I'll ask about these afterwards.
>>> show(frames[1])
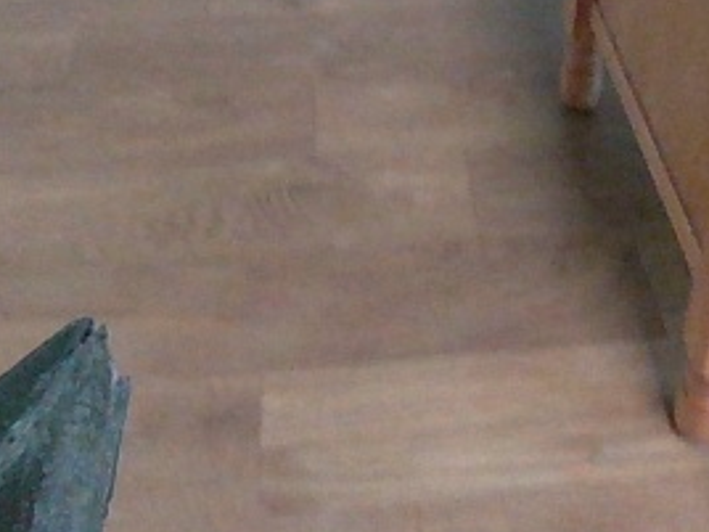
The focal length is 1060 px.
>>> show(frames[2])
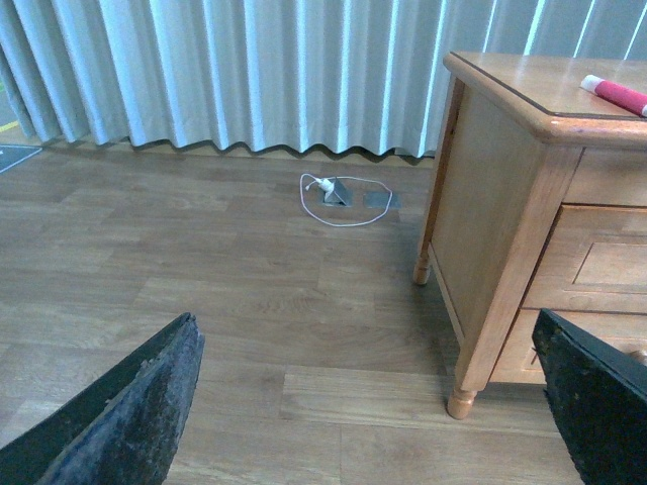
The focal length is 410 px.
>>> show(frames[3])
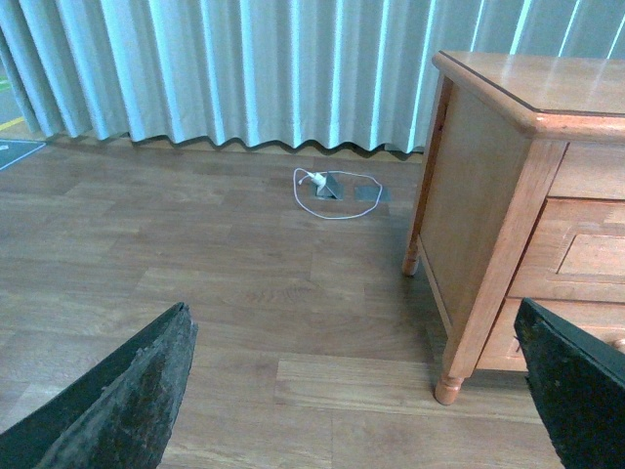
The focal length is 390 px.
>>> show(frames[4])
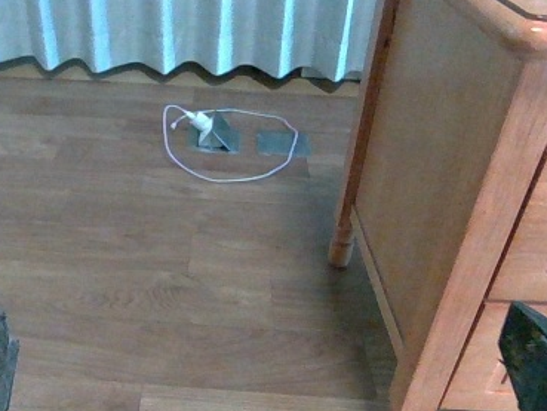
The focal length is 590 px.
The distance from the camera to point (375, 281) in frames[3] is 968 millimetres.
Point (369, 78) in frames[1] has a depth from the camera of 1019 millimetres.
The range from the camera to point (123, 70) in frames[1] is 1047 millimetres.
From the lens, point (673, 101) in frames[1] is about 671 millimetres away.
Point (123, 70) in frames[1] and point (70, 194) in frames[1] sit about 173 millimetres from each other.
